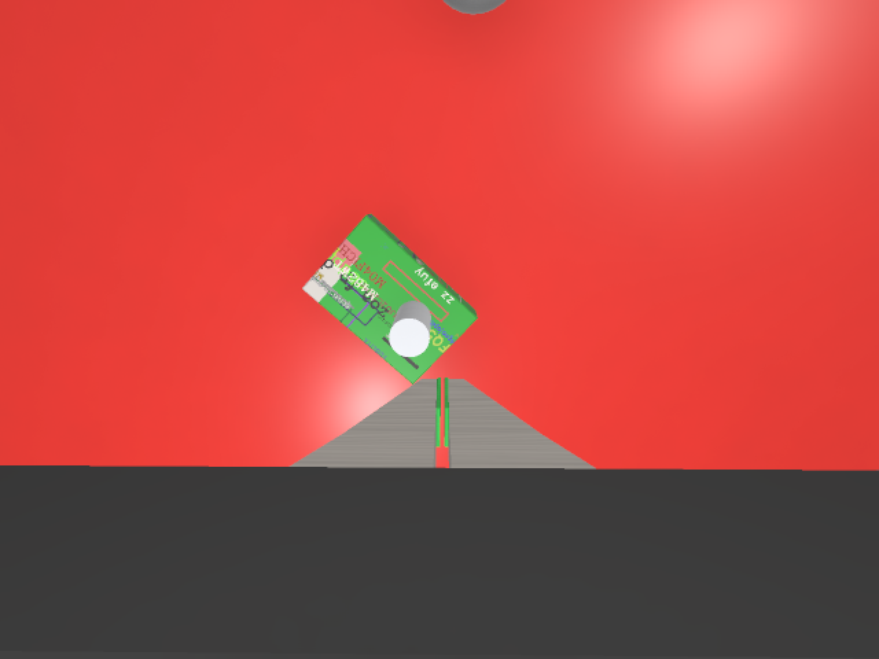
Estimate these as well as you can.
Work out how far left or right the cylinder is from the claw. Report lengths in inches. 0.7 in to the left
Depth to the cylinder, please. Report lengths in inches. about 11.3 in
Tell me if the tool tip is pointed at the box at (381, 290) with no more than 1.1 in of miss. no
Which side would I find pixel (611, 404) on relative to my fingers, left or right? right
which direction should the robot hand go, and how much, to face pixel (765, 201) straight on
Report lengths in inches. 8.6 in to the right / 1.8 in up
